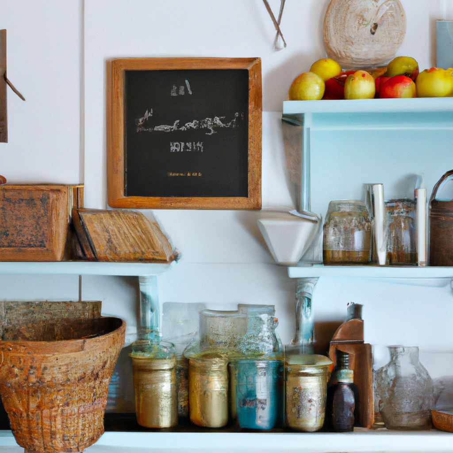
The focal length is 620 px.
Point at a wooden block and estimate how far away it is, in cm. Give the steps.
Location: (123, 236)
Edges: (74, 222), (171, 250)
Span in pixels = sqrt((171 - 74)^2 + (250 - 222)^2) = 101 px
Physical span: about 18.1 cm
Distance from the camera = focal length * physical span / span in pixels = 620 * 18.1 / 101 = 111.1 cm
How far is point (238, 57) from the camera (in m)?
1.134
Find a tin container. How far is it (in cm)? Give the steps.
Location: (305, 391)
Edges: (303, 430), (309, 354)
Span in pixels = sqrt((309 - 303)^2 + (430 - 354)^2) = 76 px
Physical span: about 13.0 cm
Distance from the camera = focal length * physical span / span in pixels = 620 * 13.0 / 76 = 106.1 cm
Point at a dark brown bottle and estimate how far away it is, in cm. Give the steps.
Location: (342, 397)
Edges: (341, 431), (343, 352)
Span in pixels = sqrt((343 - 341)^2 + (431 - 352)^2) = 79 px
Physical span: about 13.8 cm
Distance from the camera = focal length * physical span / span in pixels = 620 * 13.8 / 79 = 108.3 cm
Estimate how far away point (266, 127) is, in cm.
114.1
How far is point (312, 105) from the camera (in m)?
1.029
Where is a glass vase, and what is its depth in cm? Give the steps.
Location: (404, 390)
Edges: (399, 346), (408, 429)
Span in pixels = sqrt((408 - 399)^2 + (429 - 346)^2) = 83 px
Physical span: about 15.0 cm
Distance from the camera = focal length * physical span / span in pixels = 620 * 15.0 / 83 = 112.0 cm
